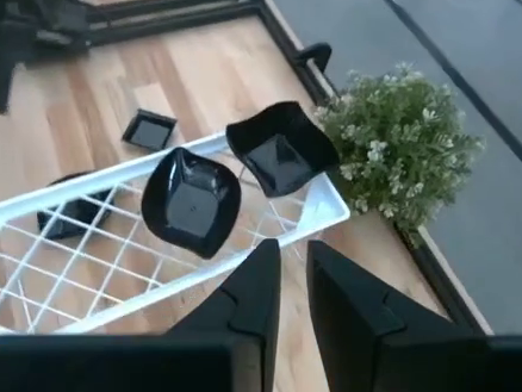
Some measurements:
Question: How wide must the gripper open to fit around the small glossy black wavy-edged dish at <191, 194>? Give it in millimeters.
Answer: 87 mm

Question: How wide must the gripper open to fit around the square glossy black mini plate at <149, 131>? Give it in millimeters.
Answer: 60 mm

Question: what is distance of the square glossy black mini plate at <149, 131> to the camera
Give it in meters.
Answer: 0.563 m

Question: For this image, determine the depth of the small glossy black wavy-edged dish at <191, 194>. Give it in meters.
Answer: 0.350 m

